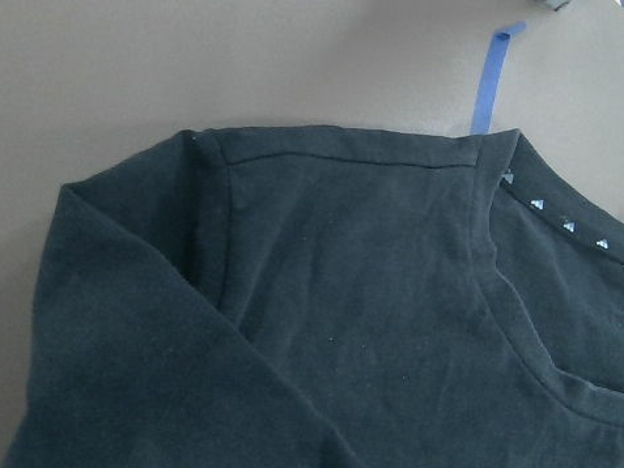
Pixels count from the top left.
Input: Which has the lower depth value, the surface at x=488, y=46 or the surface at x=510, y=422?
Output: The surface at x=510, y=422
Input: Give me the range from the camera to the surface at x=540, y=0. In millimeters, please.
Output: Roughly 315 mm
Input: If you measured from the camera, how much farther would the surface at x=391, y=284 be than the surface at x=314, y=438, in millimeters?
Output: Roughly 67 mm
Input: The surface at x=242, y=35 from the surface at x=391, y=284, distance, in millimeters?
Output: Roughly 122 mm
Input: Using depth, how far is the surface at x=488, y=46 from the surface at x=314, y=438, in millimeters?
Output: Roughly 214 mm
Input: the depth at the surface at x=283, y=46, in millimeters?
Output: Roughly 265 mm
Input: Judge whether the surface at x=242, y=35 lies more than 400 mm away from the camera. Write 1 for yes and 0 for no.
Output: 0
